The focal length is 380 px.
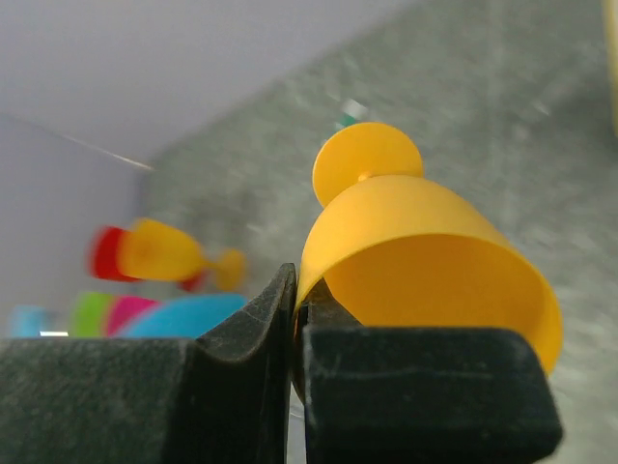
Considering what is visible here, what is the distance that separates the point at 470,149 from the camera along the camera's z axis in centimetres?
46.1

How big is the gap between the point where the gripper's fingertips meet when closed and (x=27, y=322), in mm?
210

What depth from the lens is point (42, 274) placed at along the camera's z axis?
67.7 centimetres

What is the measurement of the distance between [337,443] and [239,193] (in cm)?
66.7

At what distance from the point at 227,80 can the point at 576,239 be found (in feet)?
1.955

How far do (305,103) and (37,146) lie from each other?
1.748 ft

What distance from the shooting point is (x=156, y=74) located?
2.157 feet

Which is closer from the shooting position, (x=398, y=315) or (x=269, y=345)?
(x=269, y=345)

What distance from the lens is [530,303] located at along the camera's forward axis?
127 mm

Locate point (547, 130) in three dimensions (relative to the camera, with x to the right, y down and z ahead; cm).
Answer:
(25.6, -10.9, 41.6)

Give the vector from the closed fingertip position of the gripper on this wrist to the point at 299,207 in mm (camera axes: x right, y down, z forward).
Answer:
(-22, -51, 441)

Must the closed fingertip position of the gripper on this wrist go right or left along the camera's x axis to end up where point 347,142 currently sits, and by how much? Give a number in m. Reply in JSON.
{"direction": "right", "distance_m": 0.023}

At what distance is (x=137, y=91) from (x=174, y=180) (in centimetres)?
18.9

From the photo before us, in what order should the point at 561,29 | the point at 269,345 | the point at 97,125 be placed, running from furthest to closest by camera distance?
the point at 97,125, the point at 561,29, the point at 269,345

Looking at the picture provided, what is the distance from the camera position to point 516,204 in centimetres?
41.6

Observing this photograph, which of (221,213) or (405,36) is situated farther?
(221,213)

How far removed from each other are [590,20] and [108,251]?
714 mm

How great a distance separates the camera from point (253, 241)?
2.060 feet

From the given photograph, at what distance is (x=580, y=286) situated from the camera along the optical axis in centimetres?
36.5

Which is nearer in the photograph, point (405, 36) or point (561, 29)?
point (561, 29)

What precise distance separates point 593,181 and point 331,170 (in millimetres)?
302

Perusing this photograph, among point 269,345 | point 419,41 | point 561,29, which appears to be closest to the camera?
point 269,345

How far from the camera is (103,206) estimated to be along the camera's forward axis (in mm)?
809

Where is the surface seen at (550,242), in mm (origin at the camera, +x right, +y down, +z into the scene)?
(242, 13, 388)

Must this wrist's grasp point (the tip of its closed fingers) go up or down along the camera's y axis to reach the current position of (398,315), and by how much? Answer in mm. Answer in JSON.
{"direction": "down", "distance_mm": 21}

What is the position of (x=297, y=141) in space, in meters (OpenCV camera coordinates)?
(-0.030, -0.145, 0.629)

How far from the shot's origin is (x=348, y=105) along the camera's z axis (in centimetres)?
58.7
